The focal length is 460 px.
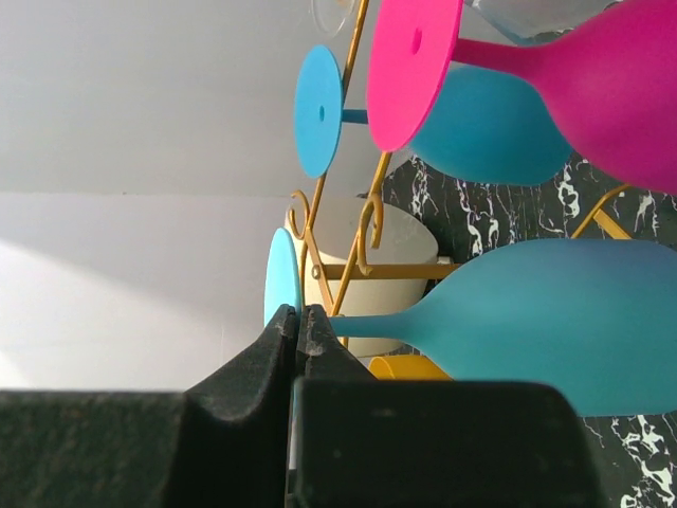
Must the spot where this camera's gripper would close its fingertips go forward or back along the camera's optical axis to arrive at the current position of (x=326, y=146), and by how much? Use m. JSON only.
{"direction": "forward", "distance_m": 0.115}

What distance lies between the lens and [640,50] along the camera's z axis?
0.503 feet

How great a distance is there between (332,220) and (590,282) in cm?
56.6

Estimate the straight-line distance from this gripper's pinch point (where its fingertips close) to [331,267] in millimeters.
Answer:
144

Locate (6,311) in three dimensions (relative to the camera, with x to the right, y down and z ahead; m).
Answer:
(-0.612, 0.106, 0.817)

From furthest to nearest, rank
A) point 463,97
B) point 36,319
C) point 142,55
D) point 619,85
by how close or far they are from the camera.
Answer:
point 36,319, point 142,55, point 463,97, point 619,85

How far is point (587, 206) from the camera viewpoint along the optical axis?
49.1 cm

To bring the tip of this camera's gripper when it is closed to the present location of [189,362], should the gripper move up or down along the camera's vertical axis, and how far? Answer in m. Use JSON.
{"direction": "down", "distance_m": 0.197}

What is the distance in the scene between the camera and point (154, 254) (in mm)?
921

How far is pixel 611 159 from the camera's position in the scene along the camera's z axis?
0.586ft

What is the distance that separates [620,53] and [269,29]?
42.6cm

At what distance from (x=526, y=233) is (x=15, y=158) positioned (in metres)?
0.80

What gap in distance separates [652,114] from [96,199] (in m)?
0.96

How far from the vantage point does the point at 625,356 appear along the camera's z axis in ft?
0.50

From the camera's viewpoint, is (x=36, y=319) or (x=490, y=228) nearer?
(x=490, y=228)

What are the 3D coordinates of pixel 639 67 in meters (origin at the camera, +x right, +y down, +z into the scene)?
(0.100, -0.062, 0.154)

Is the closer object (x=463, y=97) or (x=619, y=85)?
(x=619, y=85)

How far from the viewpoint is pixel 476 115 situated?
283 mm

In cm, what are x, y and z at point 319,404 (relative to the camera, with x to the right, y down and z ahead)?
(-0.1, 1.1, 3.3)

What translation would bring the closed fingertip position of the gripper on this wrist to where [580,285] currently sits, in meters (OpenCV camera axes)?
(0.095, -0.008, 0.009)

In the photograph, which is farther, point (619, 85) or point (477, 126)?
point (477, 126)

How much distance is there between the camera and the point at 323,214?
72.5 cm

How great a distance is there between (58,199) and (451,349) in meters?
0.95

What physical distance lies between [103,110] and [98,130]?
0.06m

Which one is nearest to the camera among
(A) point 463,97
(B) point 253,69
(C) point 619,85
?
(C) point 619,85

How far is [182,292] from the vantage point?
923 mm

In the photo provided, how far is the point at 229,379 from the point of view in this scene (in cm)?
8.3
